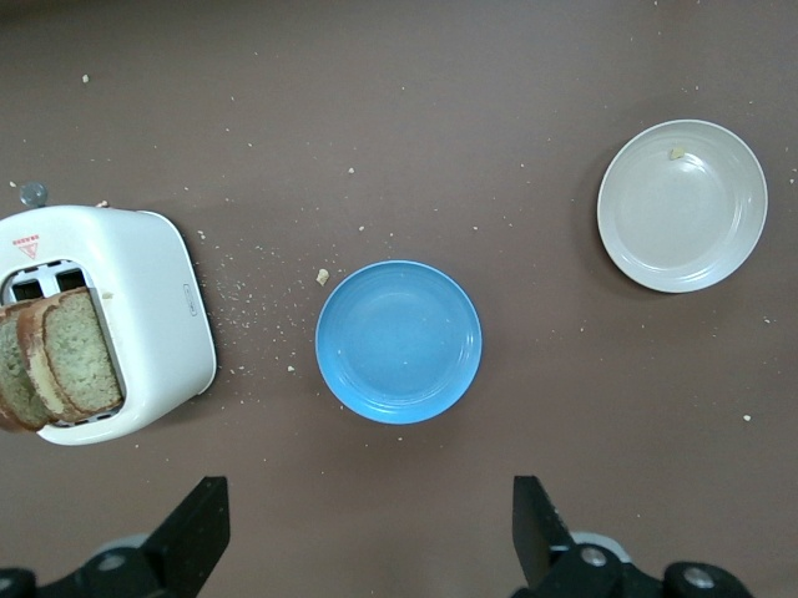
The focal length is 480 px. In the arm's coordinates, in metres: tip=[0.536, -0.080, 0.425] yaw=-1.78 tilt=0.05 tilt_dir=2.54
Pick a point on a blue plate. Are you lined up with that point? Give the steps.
Blue plate: at (397, 333)
Going straight down, the gripper lands at: (402, 307)
Gap right in the picture ~ -0.007 m
Gap up in the picture ~ -0.032 m
Picture right, in the arm's axes = (cos(yaw), sin(yaw)) = (cos(-1.78), sin(-1.78)) = (-0.208, -0.978)
Picture up, in the arm's axes = (-sin(yaw), cos(yaw)) = (0.978, -0.208)
Move = gap right * picture right + gap up * picture up = -0.007 * (-0.208, -0.978) + (-0.032) * (0.978, -0.208) = (-0.030, 0.014) m
Goal = tip + move = (0.536, -0.080) + (-0.030, 0.014) = (0.506, -0.066) m
Length of the move = sqrt((-0.030)**2 + 0.014**2) = 0.033 m
Lined up (within 0.02 m)? 0.033 >= 0.02, so no
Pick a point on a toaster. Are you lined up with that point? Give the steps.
Toaster: at (126, 254)
Going straight down, the gripper lands at: (402, 307)
Gap right in the picture ~ -0.256 m
Gap up in the picture ~ 0.072 m
Picture right, in the arm's axes = (cos(yaw), sin(yaw)) = (cos(-1.78), sin(-1.78)) = (-0.208, -0.978)
Picture up, in the arm's axes = (-sin(yaw), cos(yaw)) = (0.978, -0.208)
Move = gap right * picture right + gap up * picture up = -0.256 * (-0.208, -0.978) + 0.072 * (0.978, -0.208) = (0.124, 0.235) m
Goal = tip + move = (0.536, -0.080) + (0.124, 0.235) = (0.660, 0.155) m
Length of the move = sqrt(0.124**2 + 0.235**2) = 0.266 m
Lined up (within 0.02 m)? 0.266 >= 0.02, so no
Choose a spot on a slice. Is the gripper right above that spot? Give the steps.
Slice: at (62, 343)
Going straight down, the gripper lands at: (402, 307)
Gap right in the picture ~ -0.275 m
Gap up in the picture ~ 0.003 m
Picture right, in the arm's axes = (cos(yaw), sin(yaw)) = (cos(-1.78), sin(-1.78)) = (-0.208, -0.978)
Picture up, in the arm's axes = (-sin(yaw), cos(yaw)) = (0.978, -0.208)
Move = gap right * picture right + gap up * picture up = -0.275 * (-0.208, -0.978) + 0.003 * (0.978, -0.208) = (0.060, 0.268) m
Goal = tip + move = (0.536, -0.080) + (0.060, 0.268) = (0.596, 0.188) m
Length of the move = sqrt(0.060**2 + 0.268**2) = 0.275 m
Lined up (within 0.02 m)? 0.275 >= 0.02, so no
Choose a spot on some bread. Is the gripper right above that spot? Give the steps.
Bread: at (23, 411)
Going straight down, the gripper lands at: (402, 307)
Gap right in the picture ~ -0.306 m
Gap up in the picture ~ -0.052 m
Picture right, in the arm's axes = (cos(yaw), sin(yaw)) = (cos(-1.78), sin(-1.78)) = (-0.208, -0.978)
Picture up, in the arm's axes = (-sin(yaw), cos(yaw)) = (0.978, -0.208)
Move = gap right * picture right + gap up * picture up = -0.306 * (-0.208, -0.978) + (-0.052) * (0.978, -0.208) = (0.013, 0.310) m
Goal = tip + move = (0.536, -0.080) + (0.013, 0.310) = (0.549, 0.230) m
Length of the move = sqrt(0.013**2 + 0.310**2) = 0.310 m
Lined up (within 0.02 m)? 0.310 >= 0.02, so no
